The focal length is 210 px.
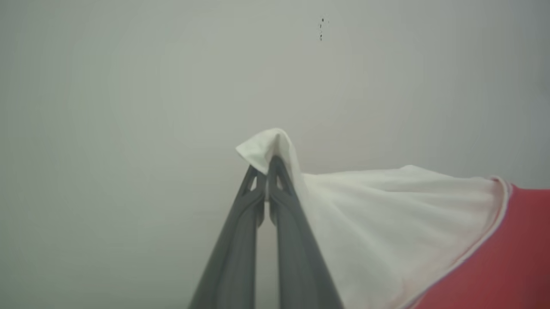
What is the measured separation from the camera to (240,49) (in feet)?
1.516

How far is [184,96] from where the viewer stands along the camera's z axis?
458 mm
